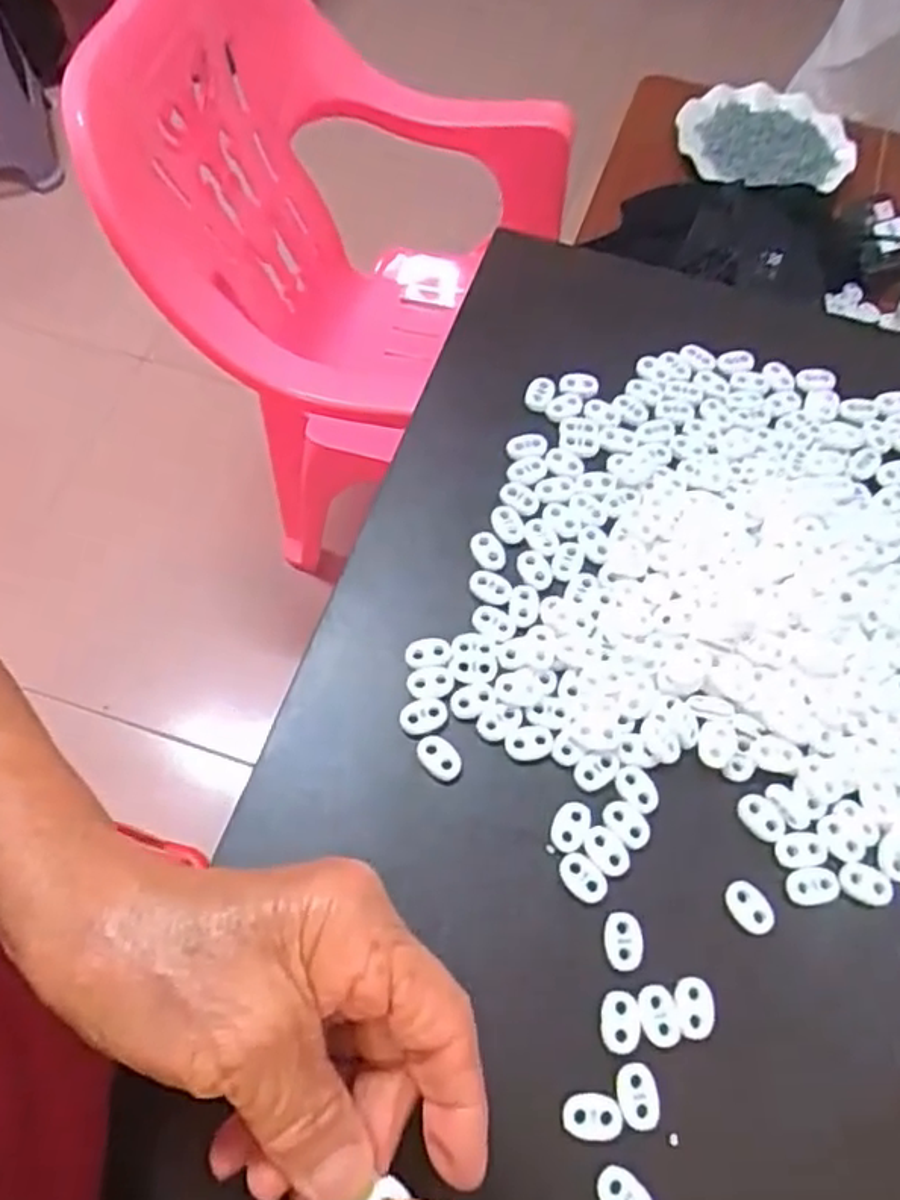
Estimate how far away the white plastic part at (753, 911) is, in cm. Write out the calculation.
Endpoints: (729, 885), (770, 932)
Physical span ≈ 2.7 cm
Apparent span = √((770 − 729)² + (932 − 885)²) = 62 px
Focal length ≈ 850 px
Distance = focal length × physical span ÷ apparent span = 850 × 2.7 ÷ 62 = 37.0 cm
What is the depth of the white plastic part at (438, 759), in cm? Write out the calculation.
Endpoints: (420, 739), (457, 778)
Physical span ≈ 2.5 cm
Apparent span = √((457 − 420)² + (778 − 739)²) = 54 px
Distance = focal length × physical span ÷ apparent span = 850 × 2.5 ÷ 54 = 39.4 cm
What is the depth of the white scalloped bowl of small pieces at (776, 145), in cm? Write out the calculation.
Endpoints: (675, 128), (855, 145)
Physical span ≈ 19.7 cm
Apparent span = √((855 − 675)² + (145 − 128)²) = 181 px
Distance = focal length × physical span ÷ apparent span = 850 × 19.7 ÷ 181 = 92.5 cm
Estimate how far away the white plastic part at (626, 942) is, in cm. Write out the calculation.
Endpoints: (624, 911), (624, 973)
Physical span ≈ 2.6 cm
Apparent span = 973 − 911 = 62 px
Distance = focal length × physical span ÷ apparent span = 850 × 2.6 ÷ 62 = 35.6 cm
